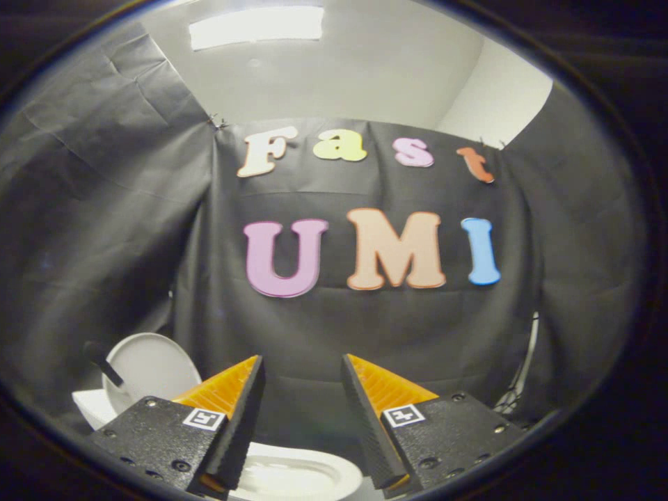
The distance between the lens and point x=291, y=168 is 0.837 m.
Between point x=264, y=319 and point x=350, y=138, the distance is 0.919 m.
The depth of point x=229, y=355 is 0.555 m.
In this image, the depth of point x=369, y=318 is roughly 0.618 m.
